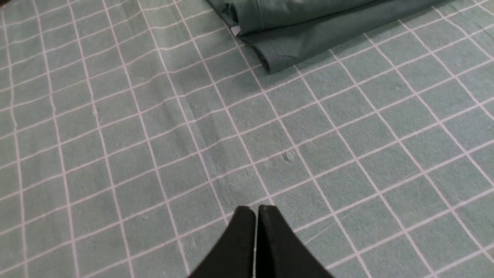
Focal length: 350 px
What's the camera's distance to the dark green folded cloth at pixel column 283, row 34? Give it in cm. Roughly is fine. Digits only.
40
